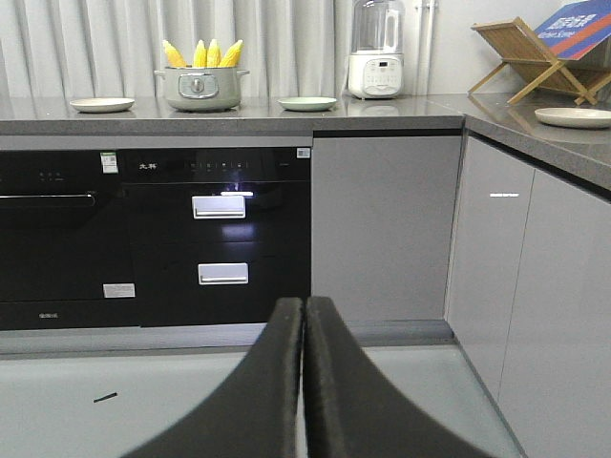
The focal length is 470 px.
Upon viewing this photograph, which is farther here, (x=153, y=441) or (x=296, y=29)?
(x=296, y=29)

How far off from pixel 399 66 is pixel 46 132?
1.214 meters

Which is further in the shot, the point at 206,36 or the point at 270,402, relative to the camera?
the point at 206,36

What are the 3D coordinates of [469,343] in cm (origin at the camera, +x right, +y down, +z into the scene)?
(48.1, 38.7, 143.7)

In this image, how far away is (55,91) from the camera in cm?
196.4

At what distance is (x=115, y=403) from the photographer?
1.431 metres

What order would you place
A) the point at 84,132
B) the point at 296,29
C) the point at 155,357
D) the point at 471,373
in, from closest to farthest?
the point at 84,132, the point at 471,373, the point at 155,357, the point at 296,29

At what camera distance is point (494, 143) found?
4.148 feet

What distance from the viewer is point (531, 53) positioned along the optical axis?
1652mm

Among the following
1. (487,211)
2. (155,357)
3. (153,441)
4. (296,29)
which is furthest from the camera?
(296,29)

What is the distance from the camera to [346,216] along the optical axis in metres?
1.523

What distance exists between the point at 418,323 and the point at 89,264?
1137 millimetres

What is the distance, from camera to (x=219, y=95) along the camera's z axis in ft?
4.833

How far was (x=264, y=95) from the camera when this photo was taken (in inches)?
77.88

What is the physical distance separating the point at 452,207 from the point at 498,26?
2.269 feet

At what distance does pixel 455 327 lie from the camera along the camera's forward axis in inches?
61.07

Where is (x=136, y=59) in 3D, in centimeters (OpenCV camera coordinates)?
(-69.9, -62.7, 190.9)

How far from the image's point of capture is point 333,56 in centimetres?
195.1

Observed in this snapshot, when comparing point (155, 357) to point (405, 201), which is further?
point (155, 357)

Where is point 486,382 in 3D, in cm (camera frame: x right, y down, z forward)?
(48.7, 46.3, 131.8)

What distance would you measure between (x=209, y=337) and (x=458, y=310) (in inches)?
33.66

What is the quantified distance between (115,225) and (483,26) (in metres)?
1.501

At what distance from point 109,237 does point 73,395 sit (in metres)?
0.497
